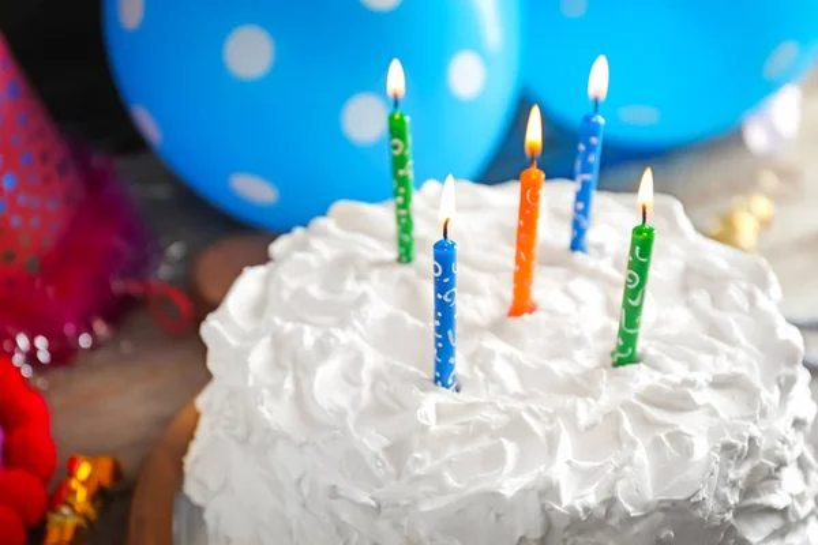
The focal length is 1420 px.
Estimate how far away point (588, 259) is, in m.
0.508
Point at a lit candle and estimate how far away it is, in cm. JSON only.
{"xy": [528, 220], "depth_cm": 46.4}
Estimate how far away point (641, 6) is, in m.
0.664
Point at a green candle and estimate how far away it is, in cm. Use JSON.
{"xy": [402, 162], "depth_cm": 48.8}
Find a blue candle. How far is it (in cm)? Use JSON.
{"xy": [447, 296], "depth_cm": 43.3}
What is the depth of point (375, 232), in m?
0.529
